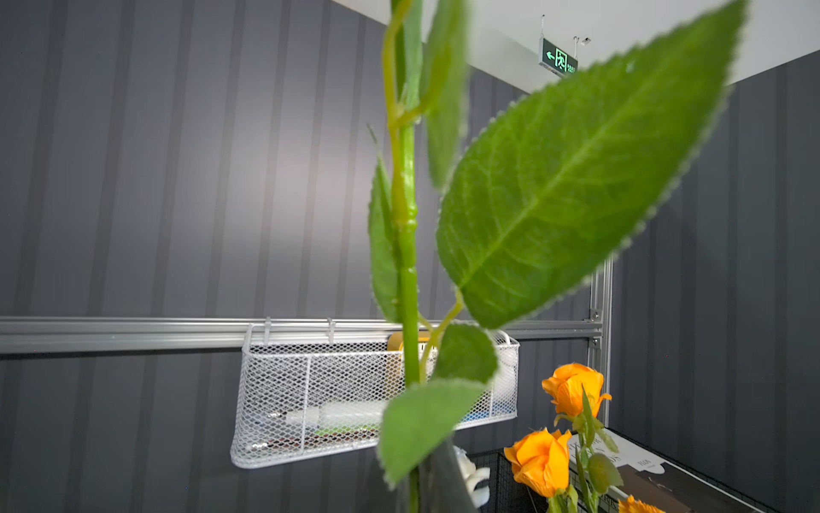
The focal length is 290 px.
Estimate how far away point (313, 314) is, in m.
0.439
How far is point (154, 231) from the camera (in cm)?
36.4
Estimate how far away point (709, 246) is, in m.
0.544
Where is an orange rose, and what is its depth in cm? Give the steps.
Pixel: (539, 455)
Opposite edges: (510, 461), (568, 464)
Span in the image = sqrt((568 - 510)**2 + (464 - 461)**2) = 58 px
Actual span ~ 5.7 cm
Distance from the camera = focal length * actual span / span in the image = 290 * 5.7 / 58 = 28.5 cm
